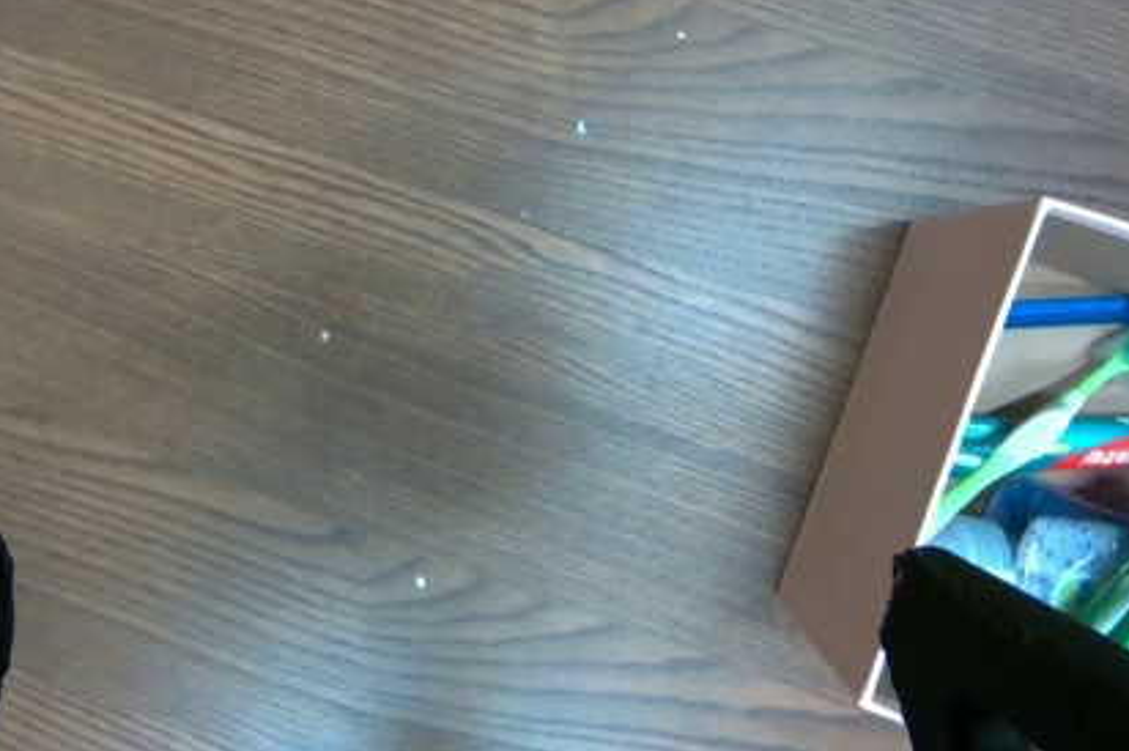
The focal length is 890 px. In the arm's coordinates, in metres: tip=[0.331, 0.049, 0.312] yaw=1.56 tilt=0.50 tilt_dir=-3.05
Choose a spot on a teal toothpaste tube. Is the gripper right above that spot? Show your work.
Teal toothpaste tube: at (1108, 439)
Going straight down, the gripper lands at: (491, 365)
Gap right in the image ≈ 0.264 m
Gap up in the image ≈ -0.026 m
Image right, in the arm's axes = (cos(yaw), sin(yaw)) = (cos(1.56), sin(1.56)) = (0.011, 1.000)
Image up, in the arm's axes = (-sin(yaw), cos(yaw)) = (-1.000, 0.011)
Move = gap right · image right + gap up · image up = 0.264 · (0.011, 1.000) + (-0.026) · (-1.000, 0.011) = (0.029, 0.264) m
Goal = tip + move = (0.331, 0.049) + (0.029, 0.264) = (0.360, 0.313) m
Distance to move = √(0.029² + 0.264²) = 0.266 m
Lined up (within 0.02 m)? 0.266 ≥ 0.02, so no
